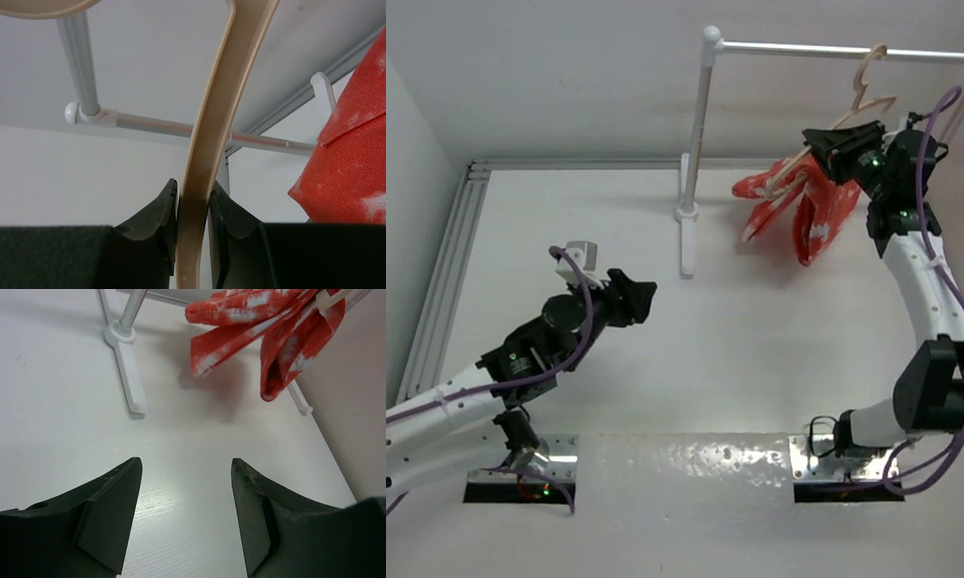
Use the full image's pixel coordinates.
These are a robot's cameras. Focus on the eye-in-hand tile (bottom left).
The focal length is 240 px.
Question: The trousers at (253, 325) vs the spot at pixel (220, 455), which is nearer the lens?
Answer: the trousers at (253, 325)

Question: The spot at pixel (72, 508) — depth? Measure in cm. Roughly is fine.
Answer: 7 cm

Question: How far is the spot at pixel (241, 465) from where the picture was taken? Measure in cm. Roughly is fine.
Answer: 12 cm

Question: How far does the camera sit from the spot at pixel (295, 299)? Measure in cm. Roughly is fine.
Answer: 37 cm

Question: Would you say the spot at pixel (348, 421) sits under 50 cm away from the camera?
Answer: no

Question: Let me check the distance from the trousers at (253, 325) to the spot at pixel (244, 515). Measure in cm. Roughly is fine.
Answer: 38 cm

